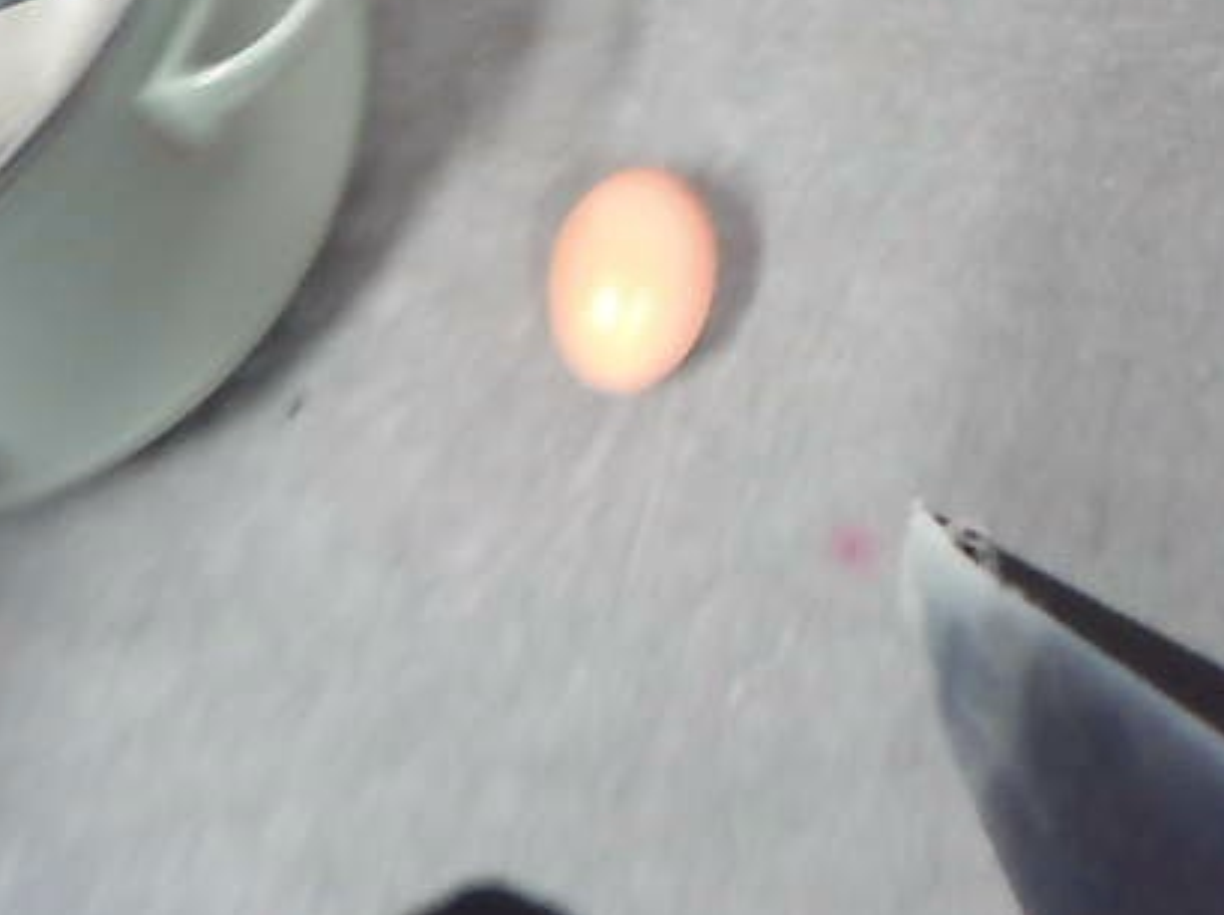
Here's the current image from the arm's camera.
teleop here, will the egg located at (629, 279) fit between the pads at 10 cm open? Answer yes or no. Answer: yes
